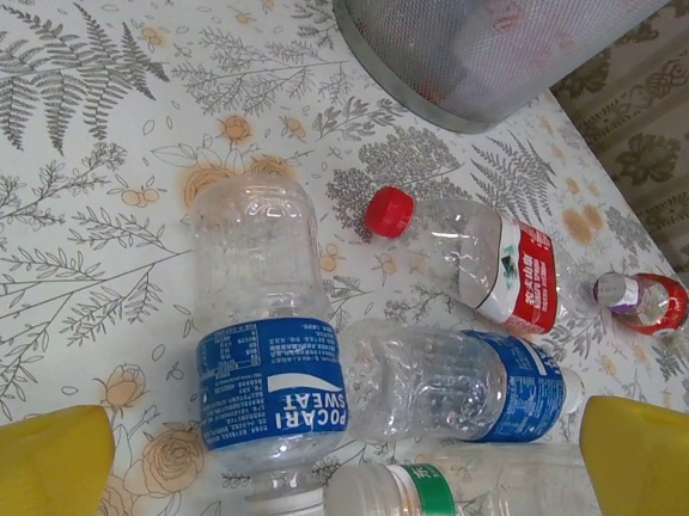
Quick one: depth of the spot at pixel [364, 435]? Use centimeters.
22.2 centimeters.
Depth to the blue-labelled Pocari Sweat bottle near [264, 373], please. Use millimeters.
181 millimeters.
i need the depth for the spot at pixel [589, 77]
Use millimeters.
606 millimeters.
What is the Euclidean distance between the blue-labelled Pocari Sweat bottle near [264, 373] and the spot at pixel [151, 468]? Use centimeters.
7.4 centimeters.
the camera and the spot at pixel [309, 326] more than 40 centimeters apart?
No.
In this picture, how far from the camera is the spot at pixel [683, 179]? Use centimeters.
57.2 centimeters.
